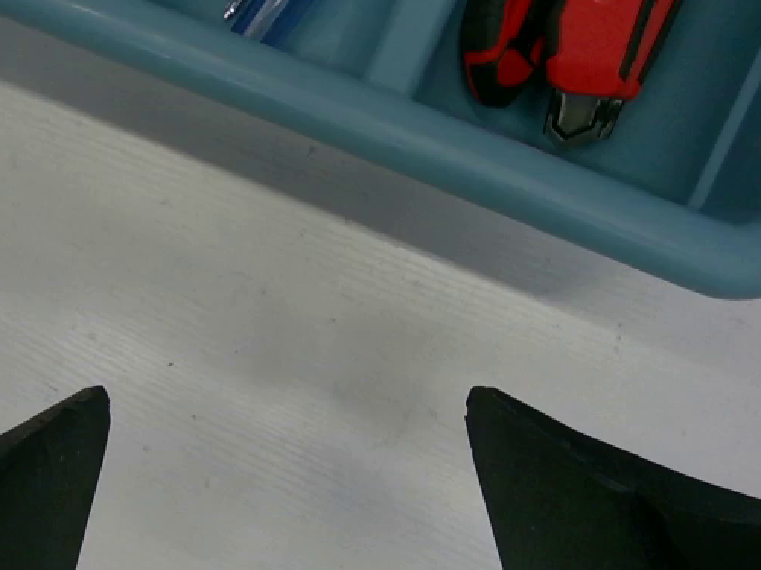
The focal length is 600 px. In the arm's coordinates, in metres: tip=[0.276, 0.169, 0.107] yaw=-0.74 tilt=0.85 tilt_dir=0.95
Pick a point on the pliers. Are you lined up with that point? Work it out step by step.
Pliers: pixel (604, 17)
Where the gripper would land if lowered vertically: (321, 361)
Error right in the picture ≈ 0.106 m
Error up in the picture ≈ 0.126 m
Picture right, in the arm's axes = (cos(yaw), sin(yaw)) = (cos(-0.74), sin(-0.74)) = (0.738, -0.674)
Picture up, in the arm's axes = (-sin(yaw), cos(yaw)) = (0.674, 0.738)
Move = error right × picture right + error up × picture up = 0.106 × (0.738, -0.674) + 0.126 × (0.674, 0.738) = (0.163, 0.022) m
New position = tip + move = (0.276, 0.169) + (0.163, 0.022) = (0.439, 0.191) m
Length of the move = √(0.163² + 0.022²) = 0.164 m
Lined up (within 0.02 m)? 0.164 ≥ 0.02, so no
